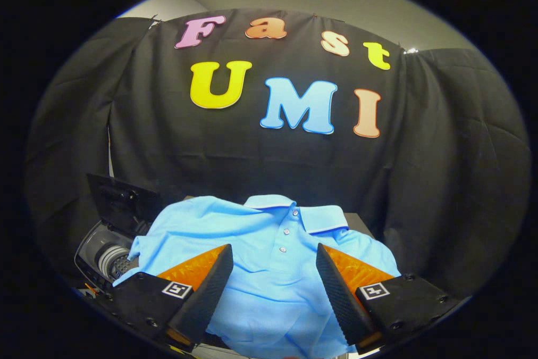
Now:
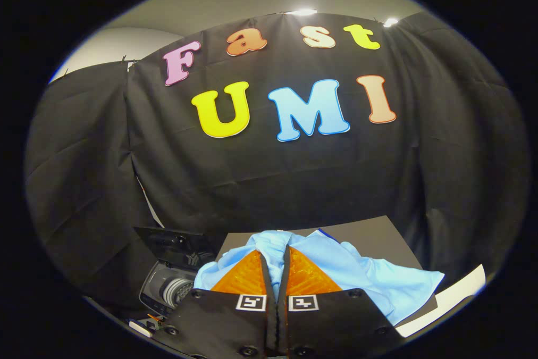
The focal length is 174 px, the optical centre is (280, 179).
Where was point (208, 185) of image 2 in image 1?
[174, 154]
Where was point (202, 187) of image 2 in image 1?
[167, 154]
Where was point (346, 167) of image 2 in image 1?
[317, 168]
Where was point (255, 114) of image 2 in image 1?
[247, 94]
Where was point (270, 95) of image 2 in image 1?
[267, 81]
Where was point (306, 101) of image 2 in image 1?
[300, 95]
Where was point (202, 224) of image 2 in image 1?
[155, 194]
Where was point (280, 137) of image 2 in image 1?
[263, 122]
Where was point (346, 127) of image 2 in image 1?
[330, 130]
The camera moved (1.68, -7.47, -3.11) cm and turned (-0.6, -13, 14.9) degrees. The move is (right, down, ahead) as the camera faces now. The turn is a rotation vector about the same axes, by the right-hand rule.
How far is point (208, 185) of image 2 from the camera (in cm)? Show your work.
Same point in image 1: (174, 154)
Lens distortion: too large to triangulate
Depth by eye: about 93.1 cm
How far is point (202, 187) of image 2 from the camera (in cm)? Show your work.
Same point in image 1: (167, 154)
Lens distortion: too large to triangulate
Depth by eye: about 93.0 cm
